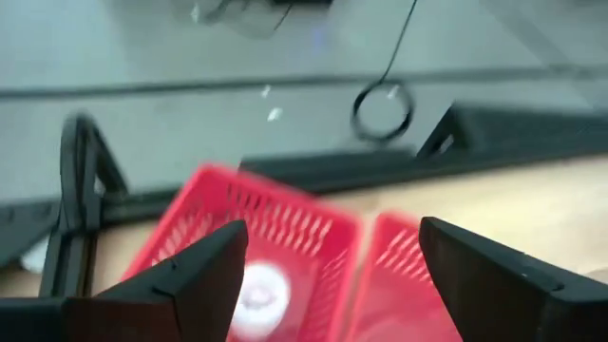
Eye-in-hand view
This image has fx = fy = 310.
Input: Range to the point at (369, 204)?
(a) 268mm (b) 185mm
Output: (a)
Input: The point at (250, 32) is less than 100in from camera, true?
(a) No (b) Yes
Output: (b)
